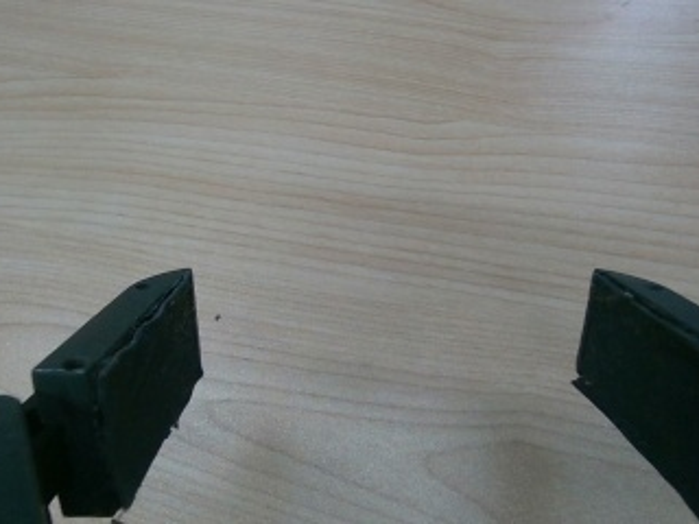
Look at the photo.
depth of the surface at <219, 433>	117mm
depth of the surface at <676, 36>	211mm
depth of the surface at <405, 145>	176mm
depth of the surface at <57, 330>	136mm
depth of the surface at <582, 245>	146mm
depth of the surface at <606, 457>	110mm
